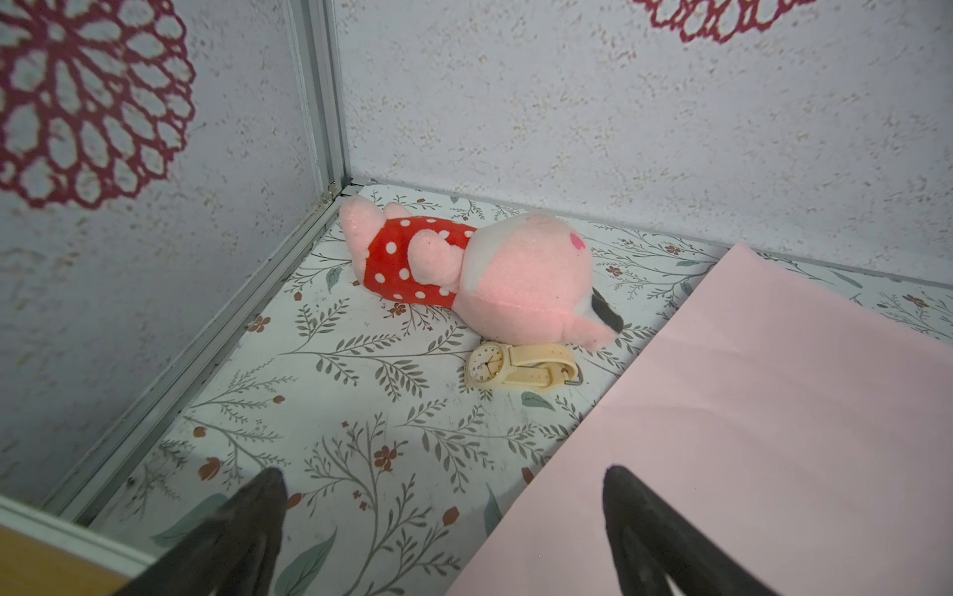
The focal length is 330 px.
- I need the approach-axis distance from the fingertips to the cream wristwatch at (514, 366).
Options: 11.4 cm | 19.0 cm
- 11.4 cm
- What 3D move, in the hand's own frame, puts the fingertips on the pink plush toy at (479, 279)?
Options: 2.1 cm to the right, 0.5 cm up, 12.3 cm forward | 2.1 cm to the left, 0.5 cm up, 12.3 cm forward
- 2.1 cm to the right, 0.5 cm up, 12.3 cm forward
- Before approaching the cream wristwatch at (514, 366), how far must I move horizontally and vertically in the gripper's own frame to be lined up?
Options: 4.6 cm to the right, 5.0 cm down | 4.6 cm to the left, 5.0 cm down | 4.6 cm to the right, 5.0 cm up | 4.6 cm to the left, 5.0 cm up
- 4.6 cm to the right, 5.0 cm down
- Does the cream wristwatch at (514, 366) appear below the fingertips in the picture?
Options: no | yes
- no
